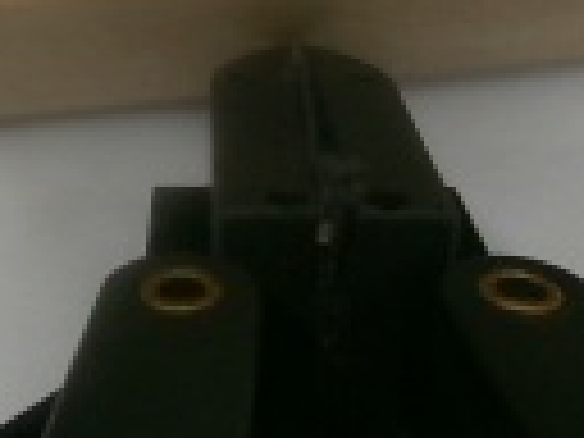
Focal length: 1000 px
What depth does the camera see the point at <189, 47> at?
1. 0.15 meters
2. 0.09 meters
2. 0.09 meters
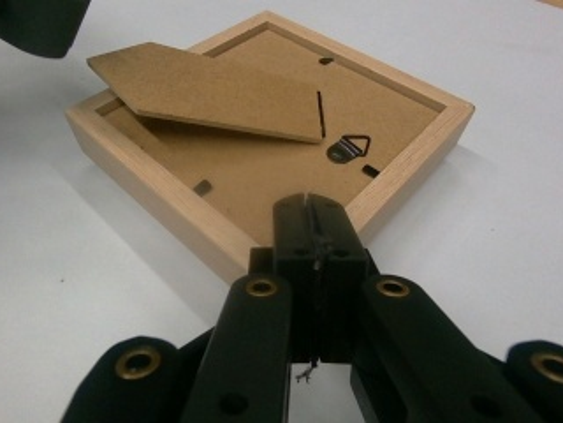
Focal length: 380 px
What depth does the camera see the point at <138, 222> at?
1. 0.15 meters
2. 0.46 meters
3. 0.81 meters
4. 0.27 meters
1. 0.15 meters
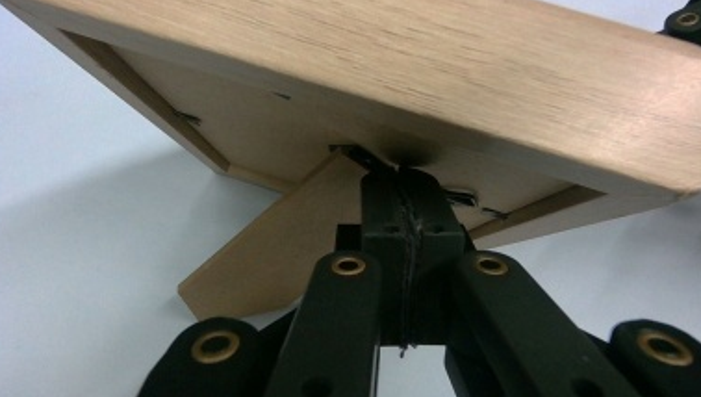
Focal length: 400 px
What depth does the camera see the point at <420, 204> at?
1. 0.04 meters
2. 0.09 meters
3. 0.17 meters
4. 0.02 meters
2. 0.09 meters
